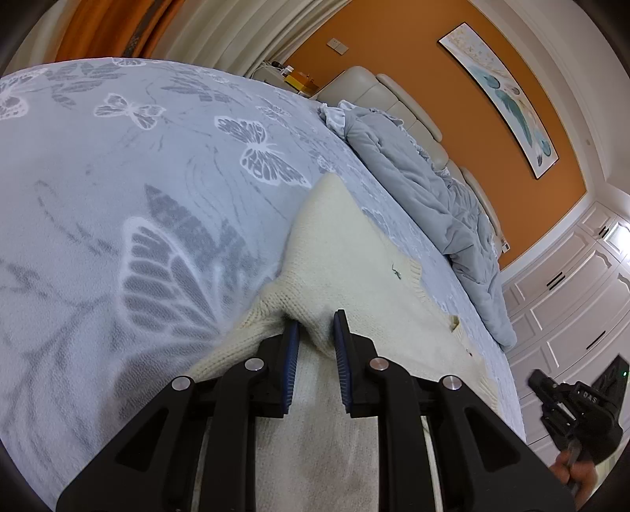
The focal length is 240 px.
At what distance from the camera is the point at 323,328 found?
0.396 feet

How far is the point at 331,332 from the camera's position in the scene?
12.2cm

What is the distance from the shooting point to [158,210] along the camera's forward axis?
0.103 meters

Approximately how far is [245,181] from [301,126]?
33.7cm

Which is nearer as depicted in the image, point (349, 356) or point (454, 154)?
point (349, 356)

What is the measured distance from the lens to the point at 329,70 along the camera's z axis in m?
1.431

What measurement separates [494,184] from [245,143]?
2060 mm

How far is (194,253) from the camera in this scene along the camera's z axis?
0.107 meters

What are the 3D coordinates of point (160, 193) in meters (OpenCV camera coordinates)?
(-0.083, -0.034, 0.109)

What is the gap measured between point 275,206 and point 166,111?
5.27 inches

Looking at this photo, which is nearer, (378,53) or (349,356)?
(349,356)

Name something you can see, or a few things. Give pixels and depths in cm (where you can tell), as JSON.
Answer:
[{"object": "rumpled grey duvet", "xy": [425, 184]}, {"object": "cream padded headboard", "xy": [377, 94], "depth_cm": 126.3}, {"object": "cream knit sweater", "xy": [347, 252]}, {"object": "orange wall", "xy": [398, 51]}, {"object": "orange curtain", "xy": [106, 28]}, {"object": "bedspread", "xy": [165, 220], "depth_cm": 10.3}]

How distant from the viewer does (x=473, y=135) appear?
1376 millimetres

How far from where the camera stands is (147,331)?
7.0 centimetres

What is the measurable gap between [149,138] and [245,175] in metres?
0.085

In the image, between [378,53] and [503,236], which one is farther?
[503,236]

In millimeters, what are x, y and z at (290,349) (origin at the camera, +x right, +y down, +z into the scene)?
(-9, 36, 89)

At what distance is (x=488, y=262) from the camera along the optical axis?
1224 mm
